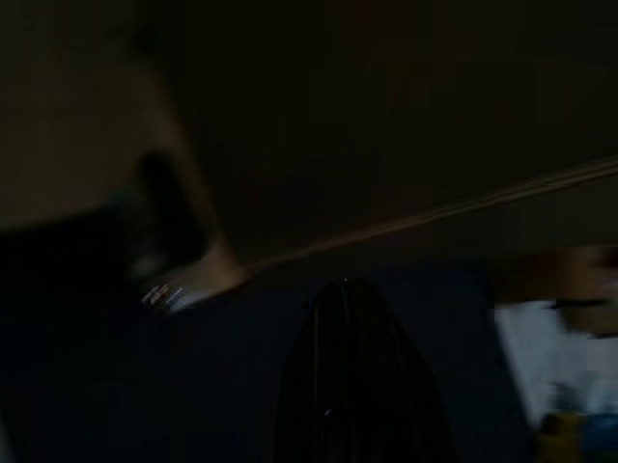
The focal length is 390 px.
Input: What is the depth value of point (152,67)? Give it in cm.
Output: Somewhere near 78.7 centimetres.
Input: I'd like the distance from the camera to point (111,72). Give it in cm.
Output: Close to 83.4 centimetres.
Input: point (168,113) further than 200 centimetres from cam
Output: no
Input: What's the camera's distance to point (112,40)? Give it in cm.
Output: About 83.2 centimetres.
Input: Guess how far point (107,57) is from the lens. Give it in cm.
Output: Looks like 83.8 centimetres.
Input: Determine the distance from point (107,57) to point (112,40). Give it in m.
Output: Straight line: 0.038 metres.
